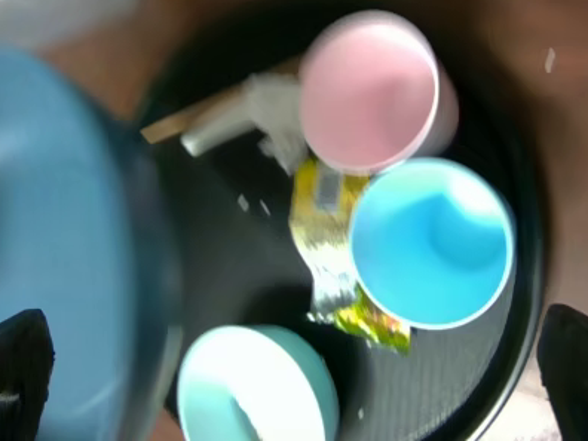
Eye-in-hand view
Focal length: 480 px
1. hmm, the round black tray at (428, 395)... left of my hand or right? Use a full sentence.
Relative to the end effector, the round black tray at (428, 395) falls on the right.
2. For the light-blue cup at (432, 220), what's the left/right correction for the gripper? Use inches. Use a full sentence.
The TCP must translate sideways to align with the light-blue cup at (432, 220), by 3.3 inches right.
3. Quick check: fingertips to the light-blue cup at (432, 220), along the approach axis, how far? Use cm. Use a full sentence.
The approach depth from the fingertips to the light-blue cup at (432, 220) is about 18.7 centimetres.
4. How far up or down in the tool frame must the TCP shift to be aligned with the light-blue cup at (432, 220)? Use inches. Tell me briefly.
Go 3.1 inches down.
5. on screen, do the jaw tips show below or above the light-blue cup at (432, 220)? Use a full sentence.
The jaw tips appear below the light-blue cup at (432, 220) in the image.
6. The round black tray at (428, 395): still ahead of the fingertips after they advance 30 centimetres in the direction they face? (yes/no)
No
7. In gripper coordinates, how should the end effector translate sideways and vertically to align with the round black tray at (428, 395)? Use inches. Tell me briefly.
It's 3.3 inches right and 7.1 inches down.
